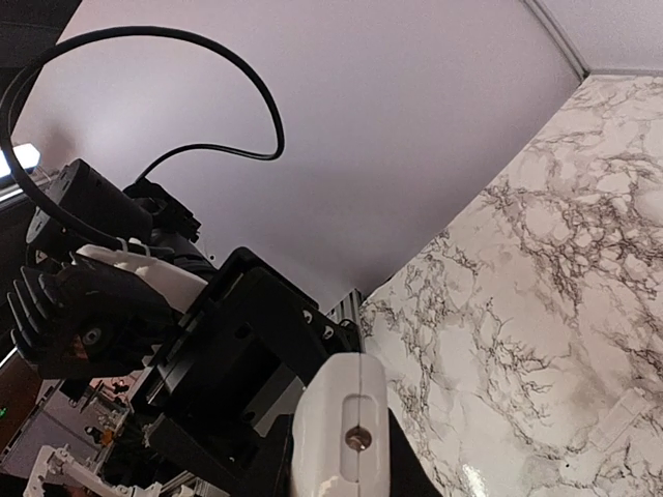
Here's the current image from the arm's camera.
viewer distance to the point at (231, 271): 15.4 centimeters
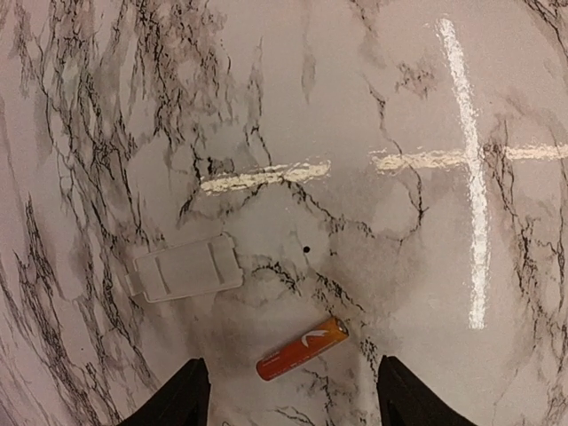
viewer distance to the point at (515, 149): 9.3 centimeters
